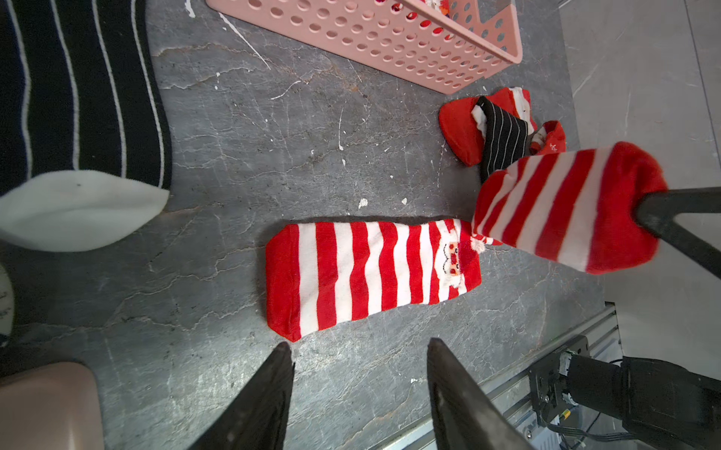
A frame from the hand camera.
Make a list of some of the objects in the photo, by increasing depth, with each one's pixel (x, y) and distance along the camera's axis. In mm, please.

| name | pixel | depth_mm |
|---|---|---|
| pink plastic basket | [410, 40] | 218 |
| black striped sock | [506, 138] | 345 |

